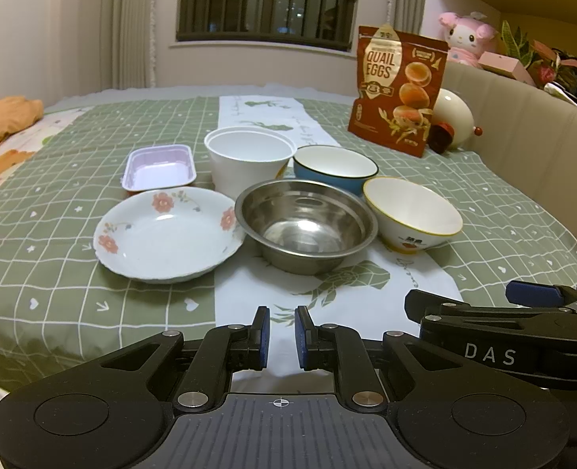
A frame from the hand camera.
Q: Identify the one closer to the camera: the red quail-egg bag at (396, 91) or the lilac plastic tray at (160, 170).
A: The lilac plastic tray.
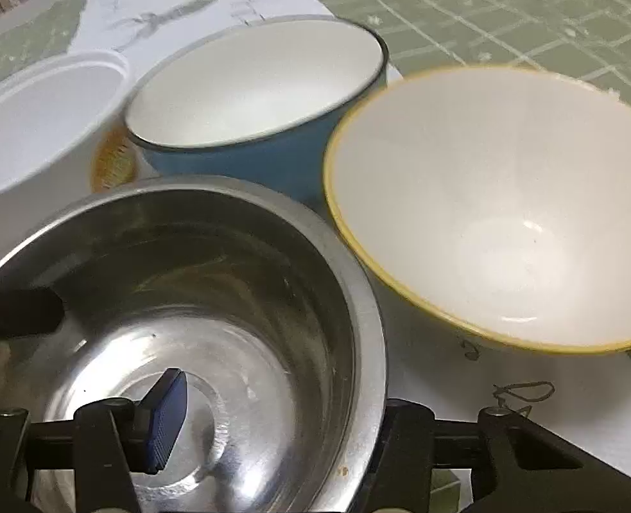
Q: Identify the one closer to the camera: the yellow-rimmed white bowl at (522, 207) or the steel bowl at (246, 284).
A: The steel bowl.
